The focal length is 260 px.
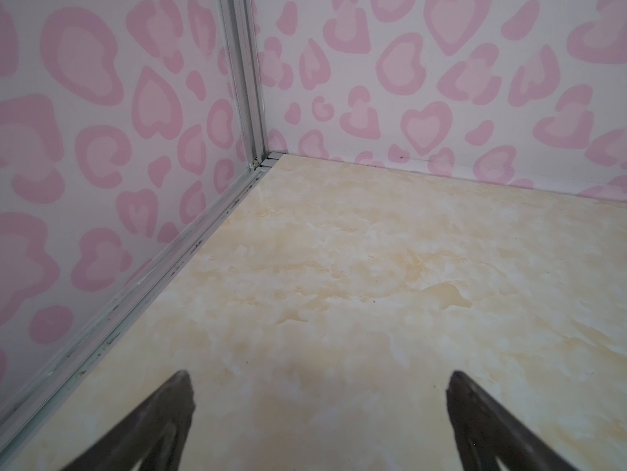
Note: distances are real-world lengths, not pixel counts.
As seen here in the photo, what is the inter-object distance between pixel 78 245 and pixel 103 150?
0.092 m

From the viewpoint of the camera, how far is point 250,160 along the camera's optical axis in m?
0.506

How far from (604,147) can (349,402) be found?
0.460 m

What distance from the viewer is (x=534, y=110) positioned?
352mm

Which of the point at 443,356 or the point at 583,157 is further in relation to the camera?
the point at 583,157

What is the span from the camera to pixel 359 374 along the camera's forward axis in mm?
198

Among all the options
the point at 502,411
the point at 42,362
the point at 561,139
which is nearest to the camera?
the point at 502,411

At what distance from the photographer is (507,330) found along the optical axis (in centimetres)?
22.1

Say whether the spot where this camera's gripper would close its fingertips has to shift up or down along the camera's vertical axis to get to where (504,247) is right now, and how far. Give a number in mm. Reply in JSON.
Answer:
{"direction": "up", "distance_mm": 38}

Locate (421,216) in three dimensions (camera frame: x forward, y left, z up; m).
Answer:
(0.336, -0.138, 0.023)

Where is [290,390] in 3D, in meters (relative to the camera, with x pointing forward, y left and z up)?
(0.192, 0.017, -0.105)

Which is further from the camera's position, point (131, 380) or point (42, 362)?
point (42, 362)

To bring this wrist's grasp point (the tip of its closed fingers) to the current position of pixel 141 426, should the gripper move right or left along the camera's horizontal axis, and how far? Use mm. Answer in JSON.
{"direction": "left", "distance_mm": 46}

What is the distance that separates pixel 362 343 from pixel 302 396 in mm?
60

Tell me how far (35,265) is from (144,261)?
0.353ft

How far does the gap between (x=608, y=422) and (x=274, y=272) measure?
0.883 ft

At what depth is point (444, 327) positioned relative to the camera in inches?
8.85

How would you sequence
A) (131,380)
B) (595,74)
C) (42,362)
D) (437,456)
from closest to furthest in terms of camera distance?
1. (437,456)
2. (131,380)
3. (42,362)
4. (595,74)

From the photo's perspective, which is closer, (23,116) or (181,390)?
(181,390)

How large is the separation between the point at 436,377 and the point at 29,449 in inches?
10.80

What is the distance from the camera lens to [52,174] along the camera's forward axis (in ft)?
0.770

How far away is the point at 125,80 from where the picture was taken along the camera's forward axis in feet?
0.909

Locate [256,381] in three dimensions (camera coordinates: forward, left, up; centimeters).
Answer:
(19.7, 4.2, -10.2)

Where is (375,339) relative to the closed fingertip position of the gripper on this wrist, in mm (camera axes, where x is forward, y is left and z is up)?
(124, -51, -30)

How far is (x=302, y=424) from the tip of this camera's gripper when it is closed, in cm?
10.7

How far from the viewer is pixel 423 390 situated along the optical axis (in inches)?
7.46

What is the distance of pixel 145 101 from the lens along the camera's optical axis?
0.991 ft
